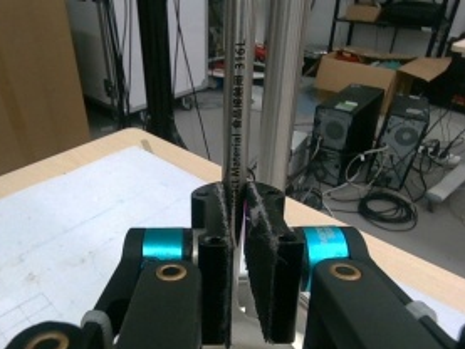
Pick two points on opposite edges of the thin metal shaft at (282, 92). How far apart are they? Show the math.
Real size: about 1.6 cm
Edges: (263, 90), (295, 94)
Apparent size = sqrt((295 - 263)^2 + (94 - 90)^2) = 32 px
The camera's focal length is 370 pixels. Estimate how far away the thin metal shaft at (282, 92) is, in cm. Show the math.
Distance = focal length * real size / apparent size = 370 * 1.6 / 32 = 18.5 cm
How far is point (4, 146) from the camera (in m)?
1.687
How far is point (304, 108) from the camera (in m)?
2.460
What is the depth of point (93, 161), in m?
0.592
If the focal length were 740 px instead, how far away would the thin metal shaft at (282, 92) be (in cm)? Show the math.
Distance = focal length * real size / apparent size = 740 * 1.6 / 32 = 37.0 cm
